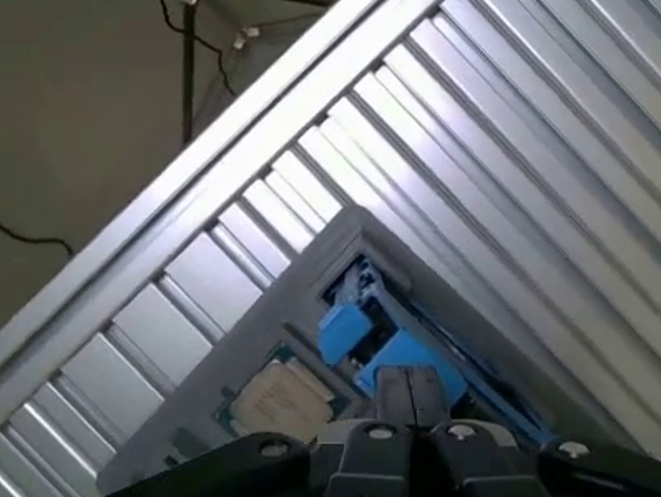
### From this vantage point, how far off is the disk seen at <341, 333>? A rough figure will do.
18 centimetres.

### Is the camera more than 20 centimetres away from point <53, 366>?
Yes.

### distance camera point <334, 409>
A rough figure will do.
33 centimetres.

### How far does point <83, 300> lie from the point of view of this shot? A rough figure will do.
35 centimetres.

### Compute the depth of point <15, 429> in camera coordinates. A rough figure will do.
36 centimetres.

### What's the distance from my viewpoint to point <509, 384>? A rough figure will do.
32 centimetres.

### Give the depth of point <158, 155> relative to the camera. A rough figure will do.
121 centimetres.

### Tell me how far into the scene point <597, 403> sits, measured from the camera. A rough figure will do.
34 centimetres.

